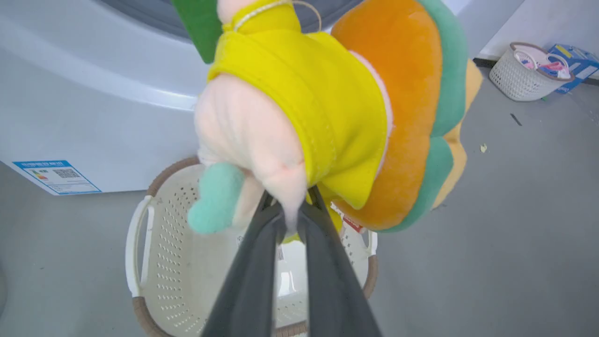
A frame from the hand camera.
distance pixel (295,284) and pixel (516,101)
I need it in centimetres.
Going straight from pixel (295,284) to pixel (516,101) covers 121.9 centimeters.

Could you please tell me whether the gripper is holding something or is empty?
The gripper is holding a plush toy.

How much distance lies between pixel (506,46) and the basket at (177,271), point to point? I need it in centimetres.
The estimated distance from the basket at (177,271) to pixel (506,46) is 146.4 centimeters.

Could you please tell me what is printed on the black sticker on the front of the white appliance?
The sticker on the white appliance is actually blue and white rather than black, and its print is too small to read clearly.

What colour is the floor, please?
Grey.

